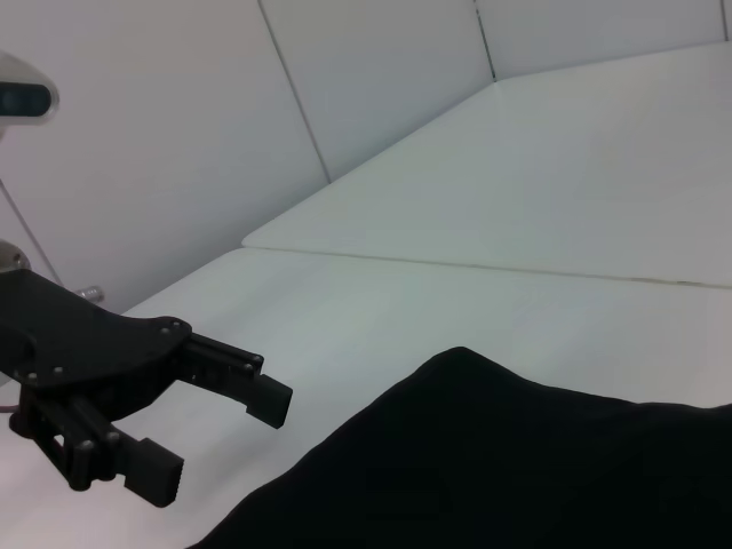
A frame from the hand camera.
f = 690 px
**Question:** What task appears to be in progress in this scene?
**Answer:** A robot appears to be handling or approaching a piece of black material on a white table.

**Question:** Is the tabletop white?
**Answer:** Yes, it is white.

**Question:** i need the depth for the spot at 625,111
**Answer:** Approx. 83.3 cm

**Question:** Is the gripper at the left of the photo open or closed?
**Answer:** It is open.

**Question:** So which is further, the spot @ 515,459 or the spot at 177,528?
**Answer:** The spot at 177,528

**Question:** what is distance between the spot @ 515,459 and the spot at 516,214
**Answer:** Approx. 35.4 cm

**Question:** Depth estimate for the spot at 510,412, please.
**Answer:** Approx. 39.2 cm

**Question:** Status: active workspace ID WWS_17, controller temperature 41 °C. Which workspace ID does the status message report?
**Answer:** WWS_17

